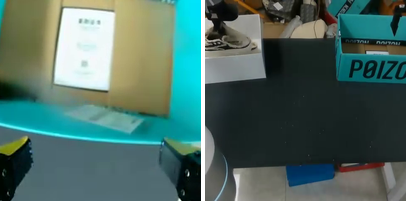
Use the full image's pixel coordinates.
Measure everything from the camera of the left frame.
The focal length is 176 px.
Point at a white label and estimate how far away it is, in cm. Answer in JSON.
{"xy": [84, 47], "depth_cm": 34.3}
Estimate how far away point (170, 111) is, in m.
0.332
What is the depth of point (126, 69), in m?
0.342
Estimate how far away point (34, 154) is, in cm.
34.8
